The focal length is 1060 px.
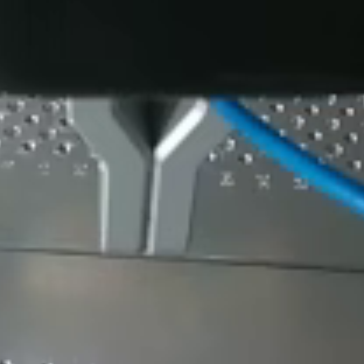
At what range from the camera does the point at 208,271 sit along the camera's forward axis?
1.775 feet

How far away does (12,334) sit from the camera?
0.505m

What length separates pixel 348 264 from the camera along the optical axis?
0.553 m

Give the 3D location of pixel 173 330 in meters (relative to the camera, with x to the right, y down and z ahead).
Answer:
(-0.004, 0.072, 0.516)

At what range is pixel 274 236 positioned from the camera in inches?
22.03

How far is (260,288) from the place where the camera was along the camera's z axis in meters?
0.538

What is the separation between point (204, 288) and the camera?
534mm

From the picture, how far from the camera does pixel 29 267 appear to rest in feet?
1.742

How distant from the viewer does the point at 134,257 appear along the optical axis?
0.540 m

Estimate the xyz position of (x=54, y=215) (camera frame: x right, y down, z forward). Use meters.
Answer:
(-0.067, 0.017, 0.553)

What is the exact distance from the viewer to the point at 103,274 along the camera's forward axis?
53.3 cm
